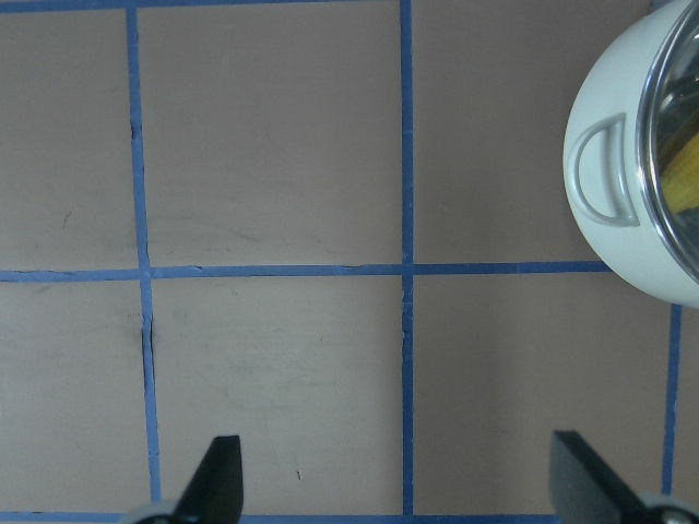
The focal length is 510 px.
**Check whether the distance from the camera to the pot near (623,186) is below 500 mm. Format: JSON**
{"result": true}

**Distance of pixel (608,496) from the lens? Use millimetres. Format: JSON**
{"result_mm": 111}

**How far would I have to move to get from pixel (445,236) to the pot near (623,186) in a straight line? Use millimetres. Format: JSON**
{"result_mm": 156}

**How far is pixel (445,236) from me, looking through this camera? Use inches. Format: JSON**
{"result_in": 17.5}

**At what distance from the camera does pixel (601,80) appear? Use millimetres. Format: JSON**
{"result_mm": 352}

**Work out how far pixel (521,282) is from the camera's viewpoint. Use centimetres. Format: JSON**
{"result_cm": 44.6}

